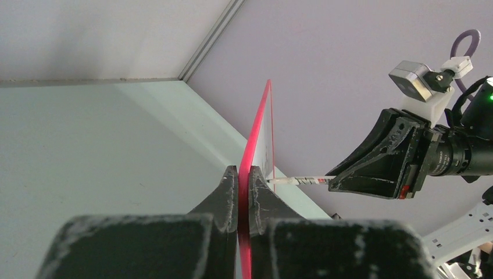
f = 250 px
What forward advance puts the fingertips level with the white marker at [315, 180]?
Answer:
3.3 in forward.
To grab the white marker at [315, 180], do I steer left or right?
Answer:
For the white marker at [315, 180], it's right.
